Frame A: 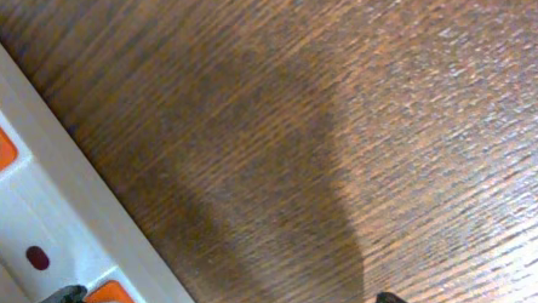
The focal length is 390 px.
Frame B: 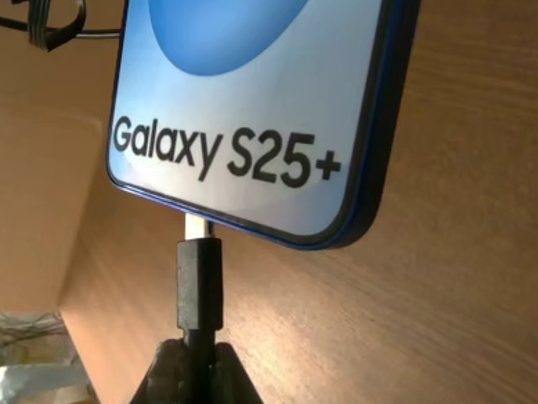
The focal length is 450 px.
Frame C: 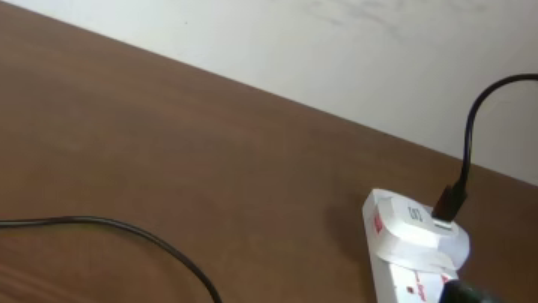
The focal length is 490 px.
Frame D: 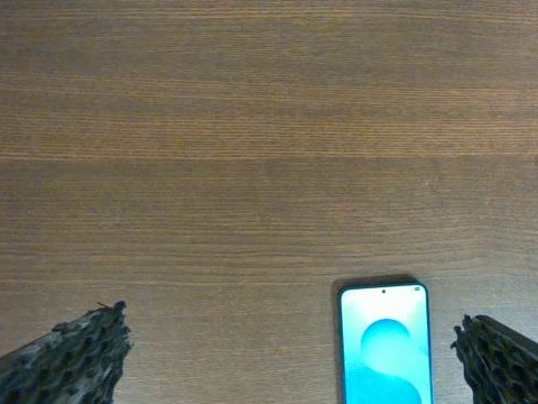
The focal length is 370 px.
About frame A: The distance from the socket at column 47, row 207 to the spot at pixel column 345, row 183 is 7 cm.
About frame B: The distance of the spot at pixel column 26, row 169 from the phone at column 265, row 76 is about 81 cm.
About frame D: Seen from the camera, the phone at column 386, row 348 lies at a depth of 29 cm.
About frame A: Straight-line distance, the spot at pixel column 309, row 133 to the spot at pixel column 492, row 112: 4 cm.
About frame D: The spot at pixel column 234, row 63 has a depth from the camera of 31 cm.
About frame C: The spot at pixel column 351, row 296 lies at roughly 38 cm from the camera.
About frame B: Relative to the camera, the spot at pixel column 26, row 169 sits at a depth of 76 cm.
